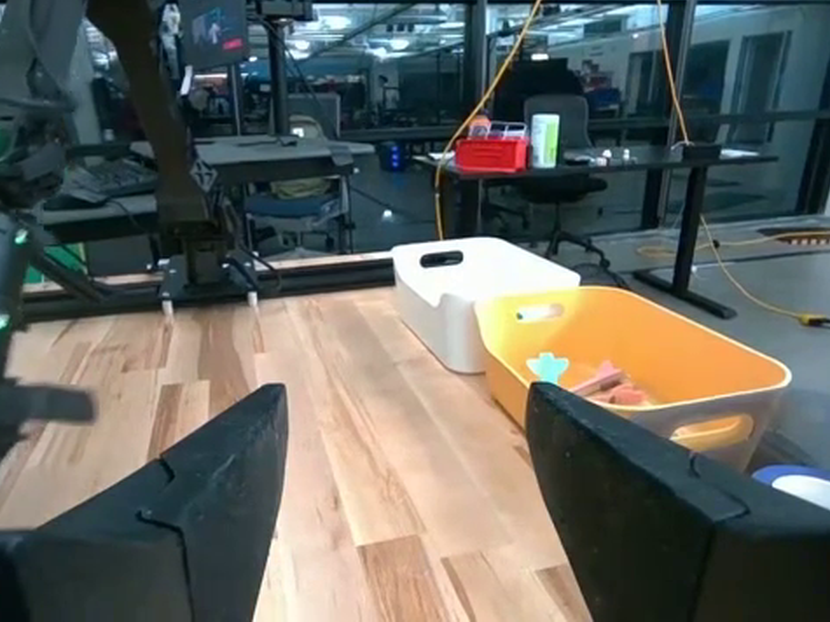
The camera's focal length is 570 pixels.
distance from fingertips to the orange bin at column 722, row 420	0.303 meters
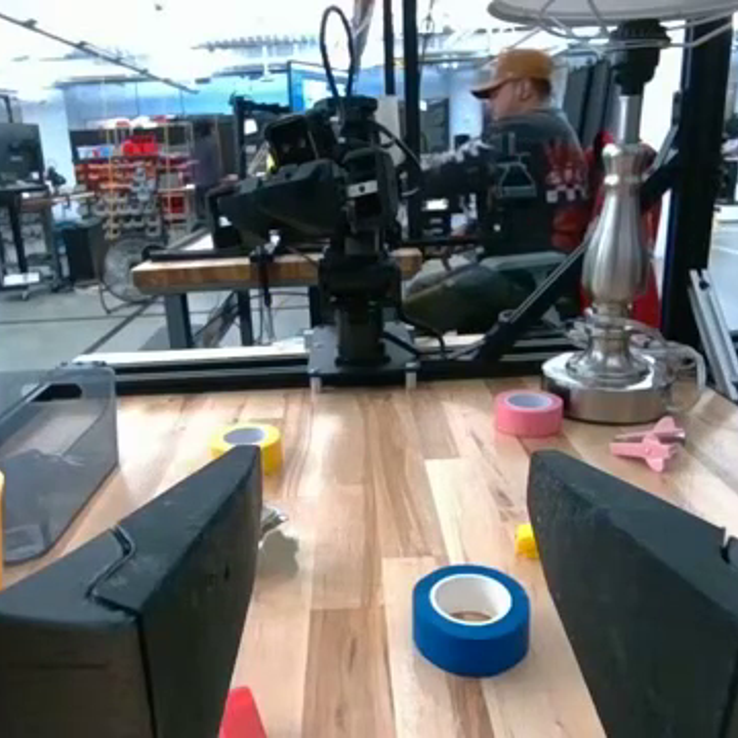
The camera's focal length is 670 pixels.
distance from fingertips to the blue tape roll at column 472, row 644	0.282 meters
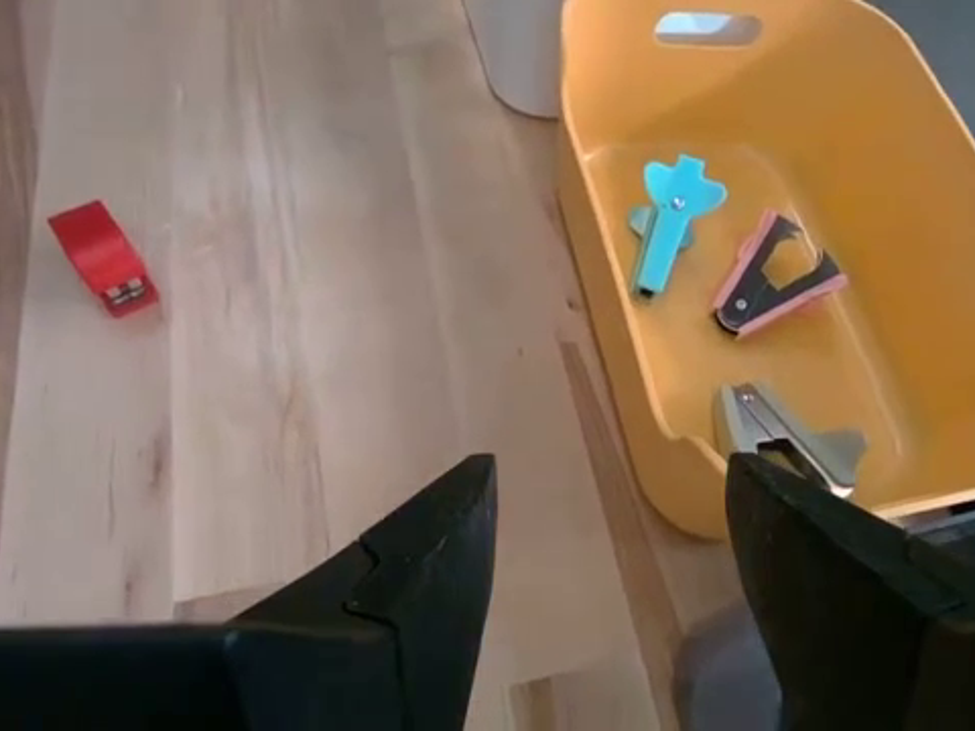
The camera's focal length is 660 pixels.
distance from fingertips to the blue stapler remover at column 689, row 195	0.166 meters
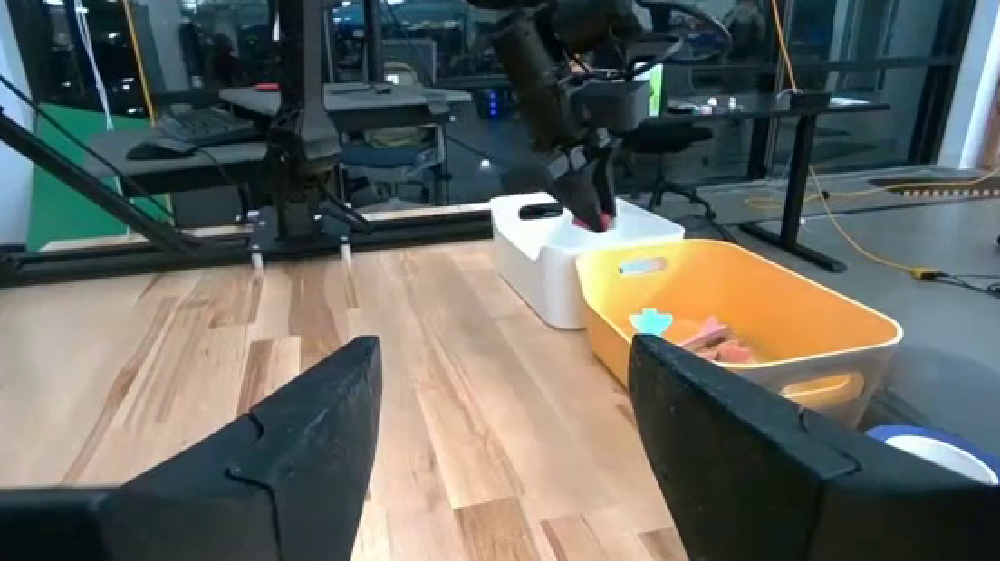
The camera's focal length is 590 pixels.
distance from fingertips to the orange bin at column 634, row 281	0.422 meters
